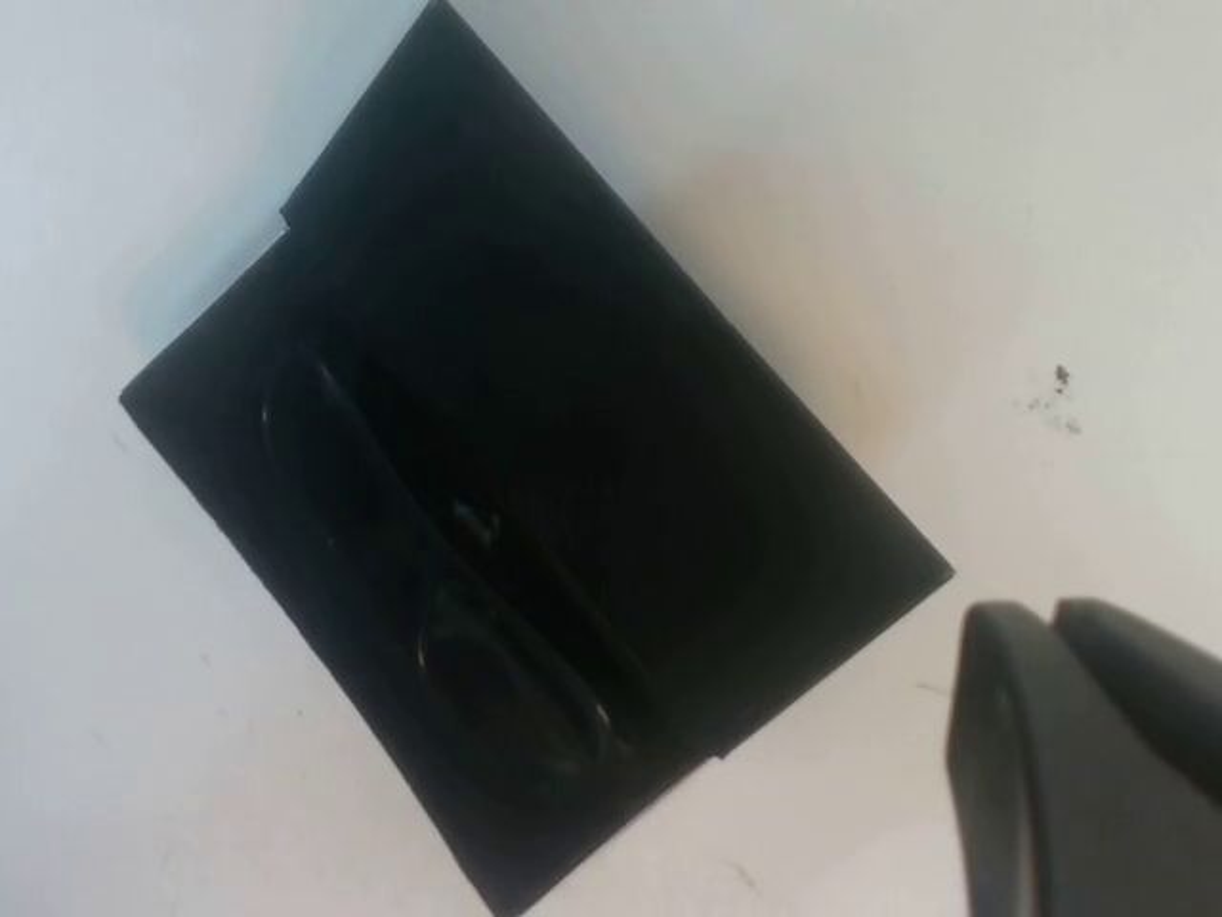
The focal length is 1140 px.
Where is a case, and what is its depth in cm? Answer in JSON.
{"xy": [632, 440], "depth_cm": 25.9}
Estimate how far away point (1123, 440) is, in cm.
27.5
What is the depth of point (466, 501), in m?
0.28
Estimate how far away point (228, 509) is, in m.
0.29
